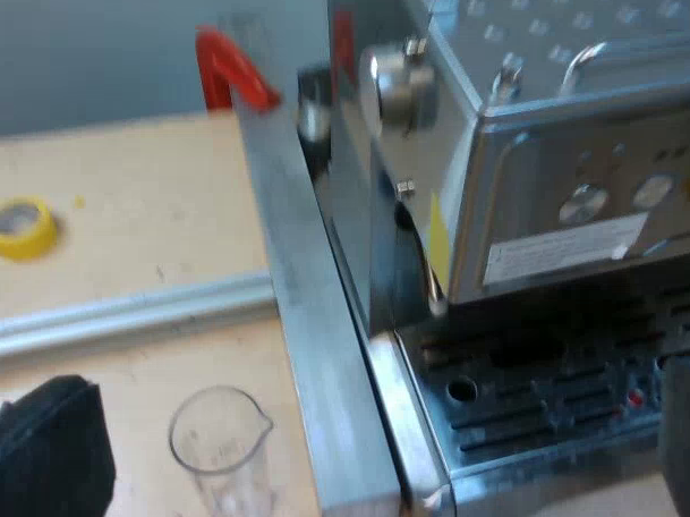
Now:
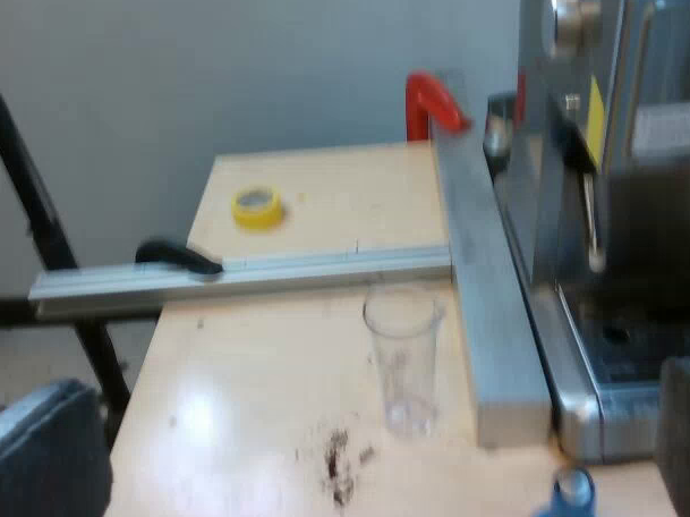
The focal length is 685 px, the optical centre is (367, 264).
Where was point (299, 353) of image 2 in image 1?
hidden
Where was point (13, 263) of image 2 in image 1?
out of view
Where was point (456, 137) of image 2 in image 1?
[263, 115]
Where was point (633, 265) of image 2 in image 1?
hidden
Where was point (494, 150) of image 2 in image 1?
[310, 136]
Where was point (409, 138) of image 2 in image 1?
[209, 106]
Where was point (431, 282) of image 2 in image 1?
[252, 314]
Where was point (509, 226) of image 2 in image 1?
[336, 247]
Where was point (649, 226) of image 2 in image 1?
hidden
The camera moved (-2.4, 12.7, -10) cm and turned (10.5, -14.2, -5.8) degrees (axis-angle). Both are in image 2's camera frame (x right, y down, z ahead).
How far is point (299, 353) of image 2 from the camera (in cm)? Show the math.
In image 1: hidden, so can't triangulate
Depth ≈ 60.9 cm
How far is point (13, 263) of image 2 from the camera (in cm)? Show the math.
In image 1: out of view, so can't triangulate
Depth ≈ 141.3 cm
